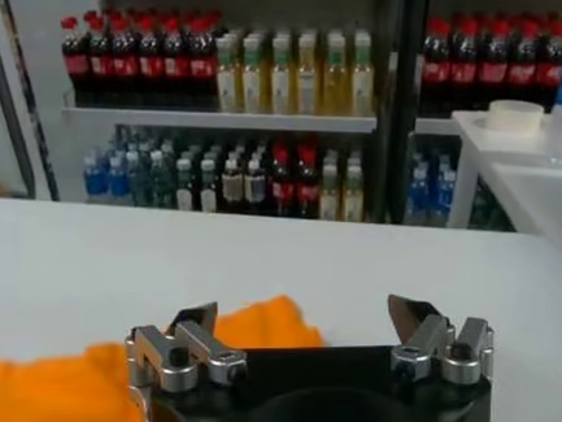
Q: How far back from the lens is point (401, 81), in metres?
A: 0.99 metres
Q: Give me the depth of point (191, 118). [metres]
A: 1.18 metres
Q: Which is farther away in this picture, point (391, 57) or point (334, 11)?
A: Point (334, 11)
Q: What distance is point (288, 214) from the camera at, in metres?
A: 1.28 metres
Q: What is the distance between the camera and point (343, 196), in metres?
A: 1.25 metres
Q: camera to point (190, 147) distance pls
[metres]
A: 1.37 metres
